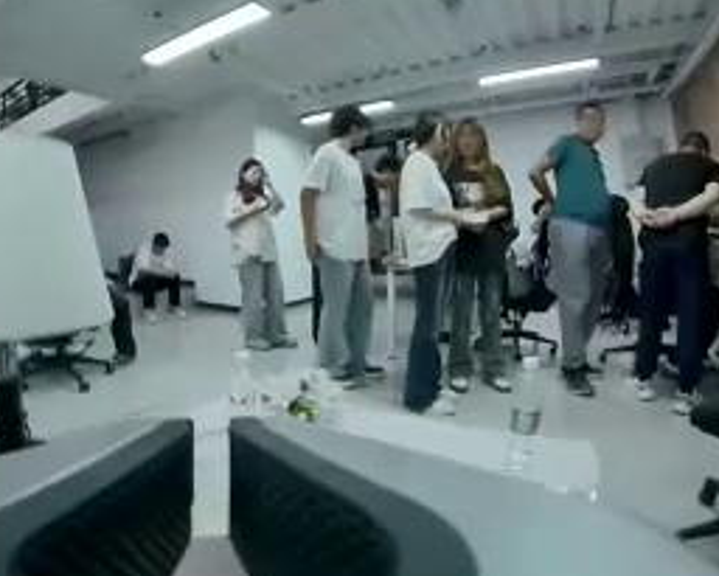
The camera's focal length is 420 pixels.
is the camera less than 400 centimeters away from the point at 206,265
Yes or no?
no
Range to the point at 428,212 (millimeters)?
2461
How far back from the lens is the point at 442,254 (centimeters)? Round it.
254
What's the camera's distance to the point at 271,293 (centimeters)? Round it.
399
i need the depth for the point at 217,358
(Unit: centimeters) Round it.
357
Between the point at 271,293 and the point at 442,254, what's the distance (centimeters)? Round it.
196
